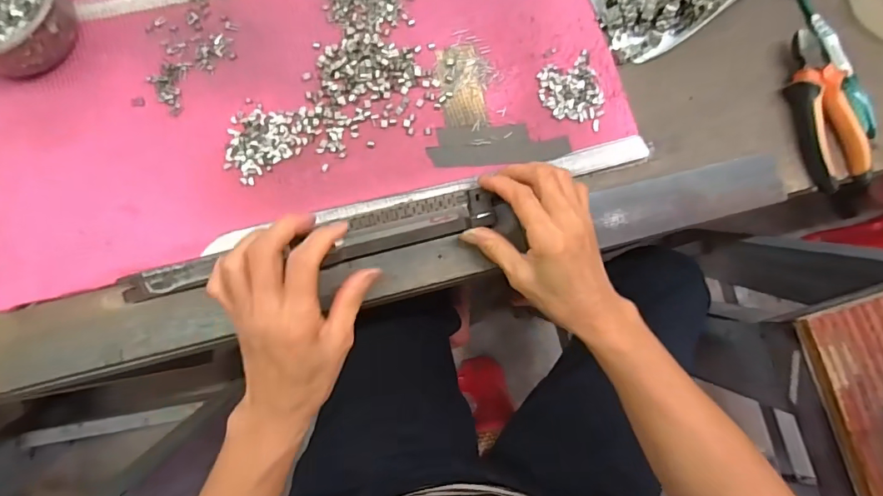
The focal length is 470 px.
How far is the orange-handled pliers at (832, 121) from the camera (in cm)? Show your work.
Edges: (804, 29), (858, 182)
Real span across the view ≈ 15.4 cm
Span in pixels = √((858 − 804)² + (182 − 29)²) = 162 px
Distance from the camera = focal length × real span / span in pixels = 470 × 15.4 / 162 = 44.7 cm
